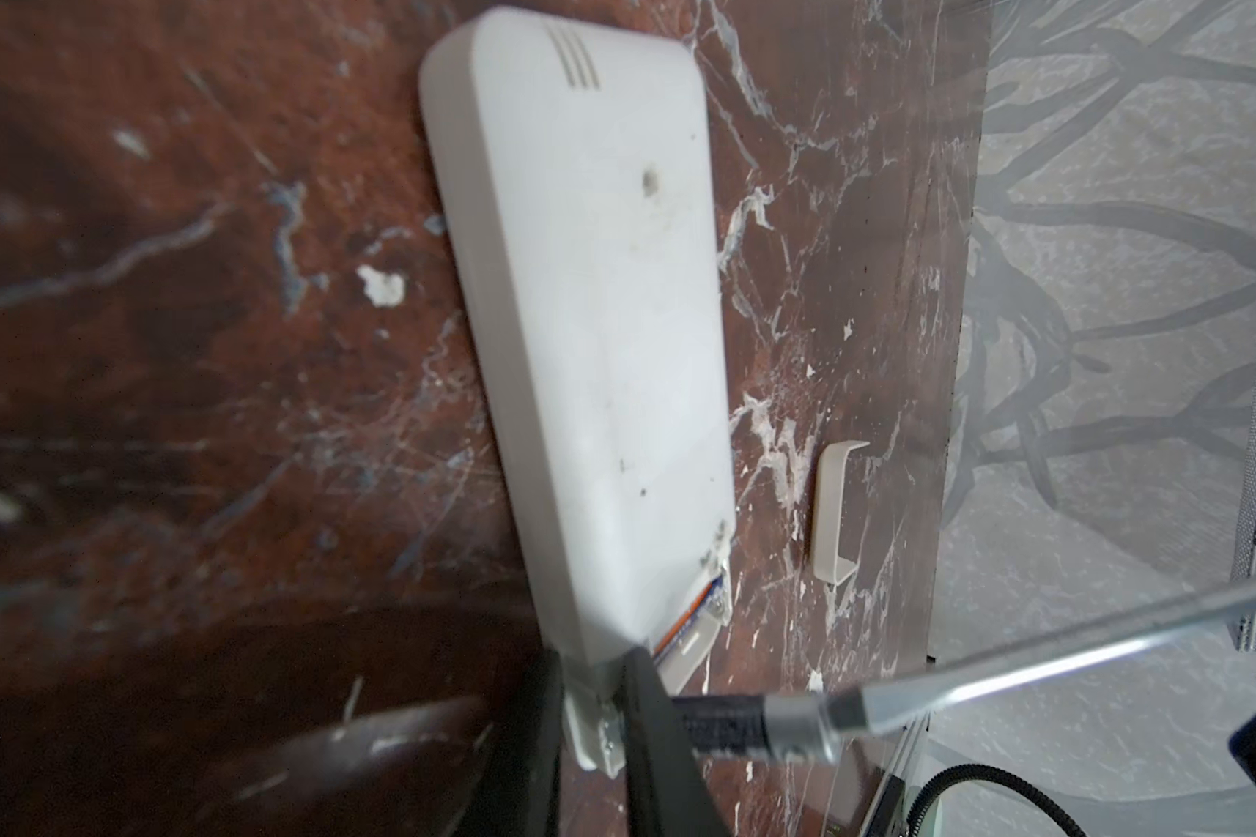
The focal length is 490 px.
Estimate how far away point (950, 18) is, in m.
0.35
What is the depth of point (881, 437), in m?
0.30
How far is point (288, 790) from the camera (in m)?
0.06
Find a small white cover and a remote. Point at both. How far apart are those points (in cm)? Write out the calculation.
Small white cover: pixel (834, 520), depth ≈ 20.6 cm
Remote: pixel (592, 300), depth ≈ 7.2 cm
Gap in the image plane ≈ 11.8 cm
Depth gap = 20.6 − 7.2 = 13.4 cm
Straight-line distance = √(gap in the image plane² + depth gap²) = √(11.8² + 13.4²) = 17.9 cm
